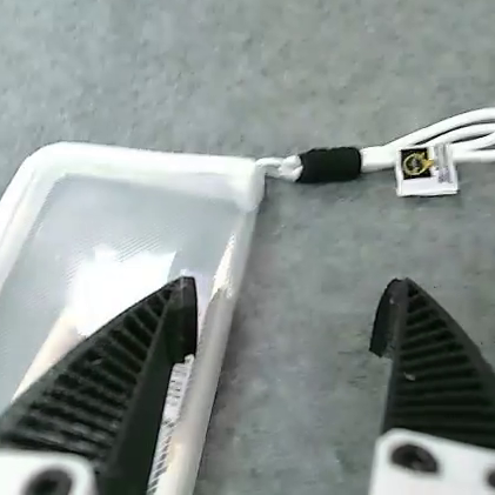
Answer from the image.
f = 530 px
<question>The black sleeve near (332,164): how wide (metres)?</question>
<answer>0.017 metres</answer>
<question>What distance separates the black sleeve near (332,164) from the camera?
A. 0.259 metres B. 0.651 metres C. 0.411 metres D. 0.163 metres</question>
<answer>A</answer>
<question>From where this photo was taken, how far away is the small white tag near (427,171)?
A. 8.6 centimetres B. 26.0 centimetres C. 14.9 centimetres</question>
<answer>B</answer>
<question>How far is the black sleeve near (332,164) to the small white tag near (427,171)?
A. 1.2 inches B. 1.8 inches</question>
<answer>B</answer>
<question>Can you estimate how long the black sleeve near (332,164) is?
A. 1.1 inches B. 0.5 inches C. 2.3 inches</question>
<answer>A</answer>
